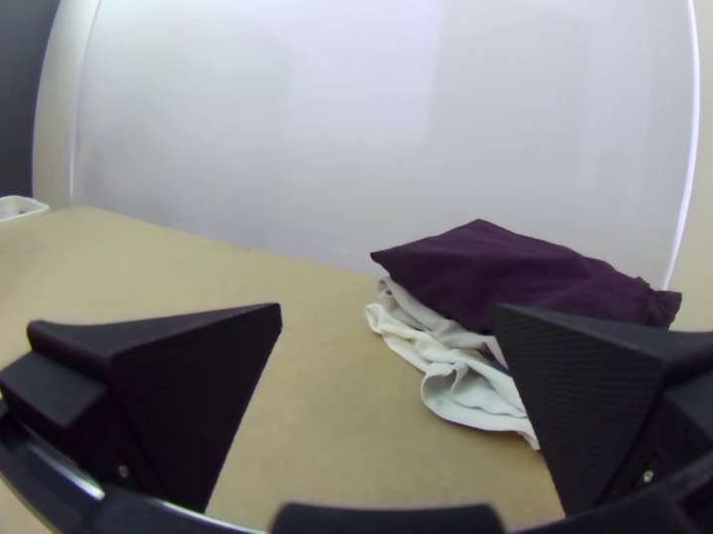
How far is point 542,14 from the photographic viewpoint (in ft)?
1.508

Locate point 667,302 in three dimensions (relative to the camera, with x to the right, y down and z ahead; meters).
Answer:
(0.301, 0.047, 0.228)

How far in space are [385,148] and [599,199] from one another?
0.454 meters

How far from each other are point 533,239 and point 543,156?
0.977ft

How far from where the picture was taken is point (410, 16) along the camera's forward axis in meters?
0.532

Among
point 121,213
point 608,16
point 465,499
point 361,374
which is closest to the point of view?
point 465,499

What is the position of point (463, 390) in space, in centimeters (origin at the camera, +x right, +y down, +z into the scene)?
(9.1, 11.0, 27.3)

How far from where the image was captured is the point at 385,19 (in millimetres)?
546

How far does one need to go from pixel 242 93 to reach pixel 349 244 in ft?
1.392

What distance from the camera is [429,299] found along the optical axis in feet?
1.114

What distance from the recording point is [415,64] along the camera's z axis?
1.851 ft

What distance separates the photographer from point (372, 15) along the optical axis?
1.798 feet

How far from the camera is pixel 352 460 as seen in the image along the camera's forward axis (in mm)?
220

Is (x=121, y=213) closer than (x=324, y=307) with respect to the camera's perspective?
No

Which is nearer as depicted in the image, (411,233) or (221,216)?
(411,233)

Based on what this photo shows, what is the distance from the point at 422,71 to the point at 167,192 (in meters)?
0.700

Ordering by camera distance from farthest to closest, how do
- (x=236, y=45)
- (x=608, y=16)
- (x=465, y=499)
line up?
(x=236, y=45)
(x=608, y=16)
(x=465, y=499)

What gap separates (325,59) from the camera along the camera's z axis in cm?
60.3

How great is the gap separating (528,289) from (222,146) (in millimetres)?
712

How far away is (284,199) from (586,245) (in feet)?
2.137

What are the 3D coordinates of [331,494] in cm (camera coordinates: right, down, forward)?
(-2.0, 15.2, 18.8)

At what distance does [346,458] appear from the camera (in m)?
0.221
